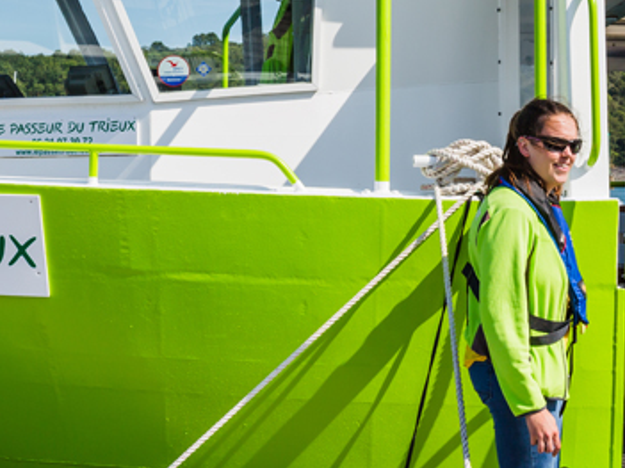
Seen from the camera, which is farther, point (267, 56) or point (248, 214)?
point (267, 56)

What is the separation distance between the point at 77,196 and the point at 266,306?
0.75 meters

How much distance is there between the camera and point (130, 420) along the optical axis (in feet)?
13.5

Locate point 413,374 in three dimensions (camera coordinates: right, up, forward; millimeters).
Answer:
(362, -497, 4000)

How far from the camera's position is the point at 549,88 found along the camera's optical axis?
430 centimetres

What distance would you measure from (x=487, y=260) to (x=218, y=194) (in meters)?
1.08

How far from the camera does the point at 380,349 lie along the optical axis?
3.99m

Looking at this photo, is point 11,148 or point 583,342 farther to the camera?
point 11,148

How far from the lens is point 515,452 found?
3.47m

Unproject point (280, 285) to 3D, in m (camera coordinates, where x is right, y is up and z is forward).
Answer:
(-0.11, -0.18, 3.97)

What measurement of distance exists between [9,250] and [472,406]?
1724 mm

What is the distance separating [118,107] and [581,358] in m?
2.23

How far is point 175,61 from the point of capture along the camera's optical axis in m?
4.82

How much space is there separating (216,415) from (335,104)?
1515mm

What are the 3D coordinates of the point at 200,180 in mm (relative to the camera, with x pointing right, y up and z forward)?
(-462, 226, 4780)

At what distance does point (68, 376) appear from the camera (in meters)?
4.11

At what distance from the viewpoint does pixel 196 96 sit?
15.9 ft

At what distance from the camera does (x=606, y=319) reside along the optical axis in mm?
4011

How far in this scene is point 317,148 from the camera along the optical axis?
488cm

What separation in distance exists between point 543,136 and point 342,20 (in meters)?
1.72

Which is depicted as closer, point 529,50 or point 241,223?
point 241,223
